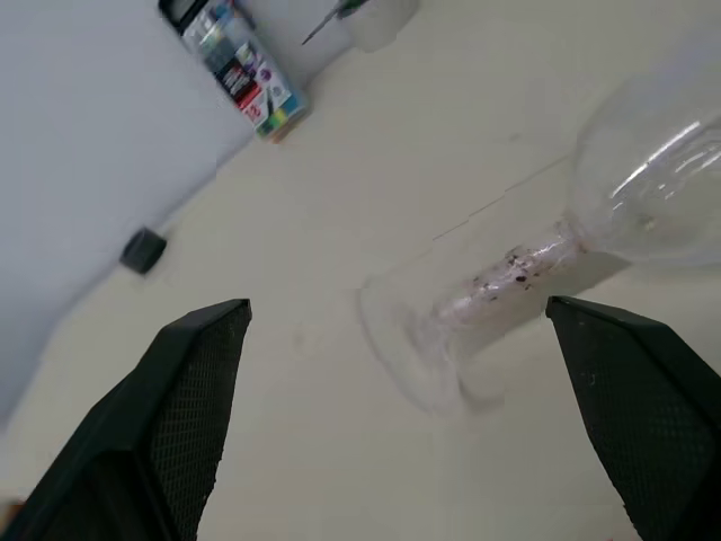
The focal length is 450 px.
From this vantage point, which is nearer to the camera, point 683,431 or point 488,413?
point 683,431

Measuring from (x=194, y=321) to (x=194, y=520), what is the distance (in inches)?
1.27

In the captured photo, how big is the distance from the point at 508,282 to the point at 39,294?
0.847m

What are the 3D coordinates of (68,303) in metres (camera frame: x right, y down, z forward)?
(-0.515, 0.059, 0.782)

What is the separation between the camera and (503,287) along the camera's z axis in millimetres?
172

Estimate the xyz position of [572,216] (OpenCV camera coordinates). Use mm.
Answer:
(85, -21, 171)

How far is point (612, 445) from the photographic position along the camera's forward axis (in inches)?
3.05

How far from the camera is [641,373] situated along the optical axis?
0.230ft

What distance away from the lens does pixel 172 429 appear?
0.203 ft

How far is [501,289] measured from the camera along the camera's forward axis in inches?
6.77

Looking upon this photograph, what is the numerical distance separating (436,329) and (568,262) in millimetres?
79

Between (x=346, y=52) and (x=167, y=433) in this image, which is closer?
(x=167, y=433)

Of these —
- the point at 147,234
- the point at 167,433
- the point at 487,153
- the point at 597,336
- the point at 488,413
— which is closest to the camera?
the point at 167,433

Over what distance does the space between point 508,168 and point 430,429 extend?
0.488 ft

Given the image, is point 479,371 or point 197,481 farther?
point 479,371

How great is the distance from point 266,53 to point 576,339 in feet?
1.576

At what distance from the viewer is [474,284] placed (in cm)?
18.3

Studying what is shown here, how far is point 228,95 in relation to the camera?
0.501 meters

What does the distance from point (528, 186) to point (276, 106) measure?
0.350 metres

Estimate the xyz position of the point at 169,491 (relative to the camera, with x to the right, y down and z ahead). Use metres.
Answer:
(-0.026, 0.031, 0.061)

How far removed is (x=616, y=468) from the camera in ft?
0.251

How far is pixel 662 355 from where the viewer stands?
0.068 m

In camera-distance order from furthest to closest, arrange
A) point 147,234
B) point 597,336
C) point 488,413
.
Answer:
point 147,234
point 488,413
point 597,336
